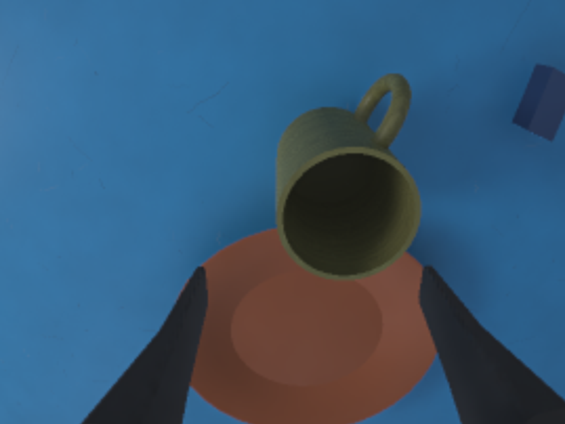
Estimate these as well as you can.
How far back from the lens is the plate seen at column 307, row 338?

366 mm.

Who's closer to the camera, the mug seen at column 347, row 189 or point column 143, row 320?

The mug seen at column 347, row 189 is the nearer one.

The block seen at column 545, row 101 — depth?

It's roughly 267 mm from the lens.

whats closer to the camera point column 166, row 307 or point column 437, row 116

Point column 437, row 116 is nearer.

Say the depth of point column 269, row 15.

Looks like 268 mm.

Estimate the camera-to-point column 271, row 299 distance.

The camera is 349 mm from point column 271, row 299.

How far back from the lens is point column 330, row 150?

Depth: 201 mm.

